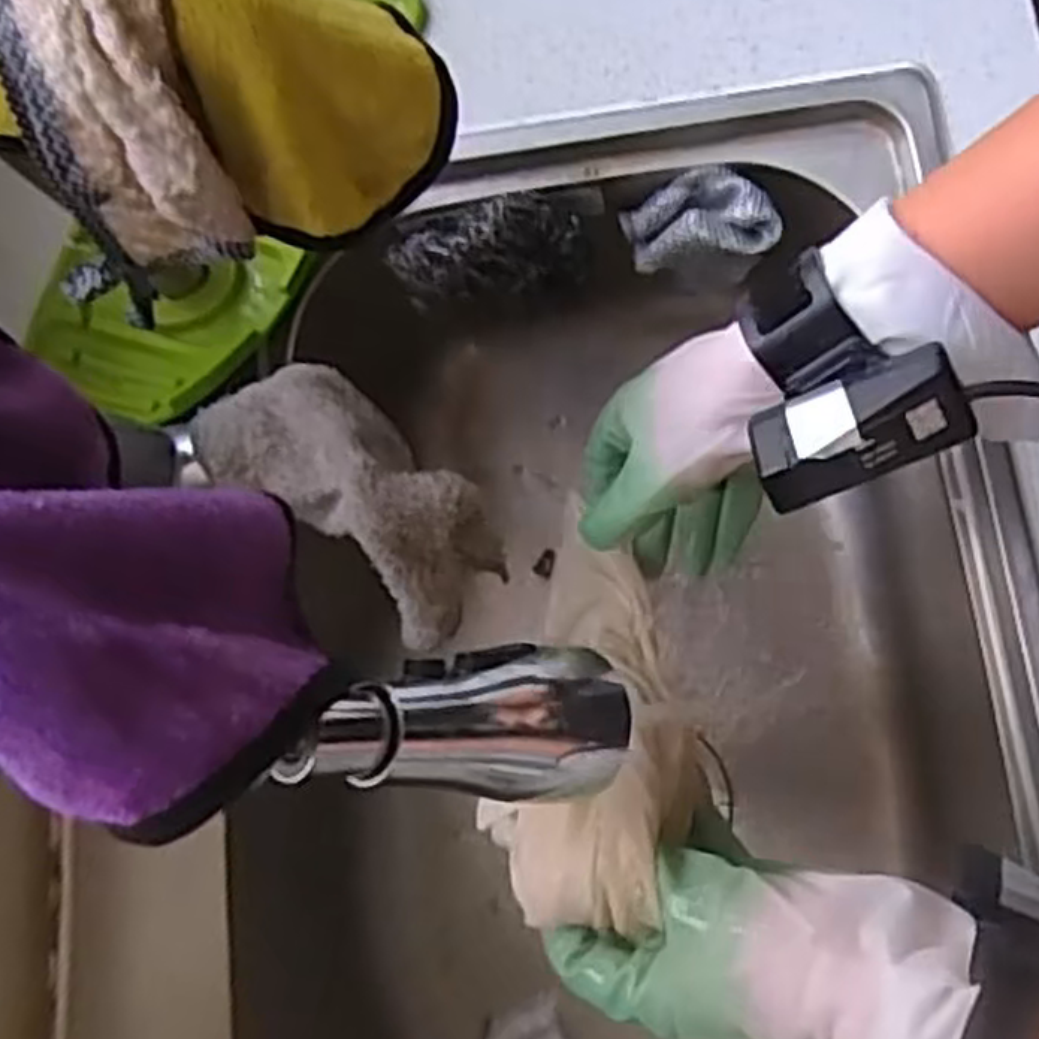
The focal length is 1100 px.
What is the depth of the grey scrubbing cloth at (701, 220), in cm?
57.7
